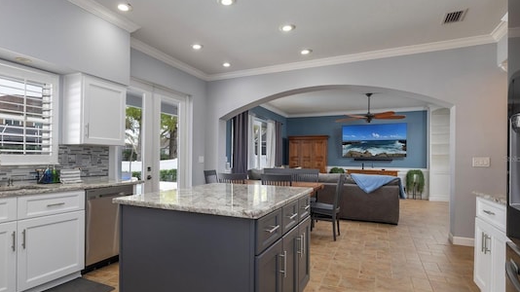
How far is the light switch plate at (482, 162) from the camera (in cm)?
394.1
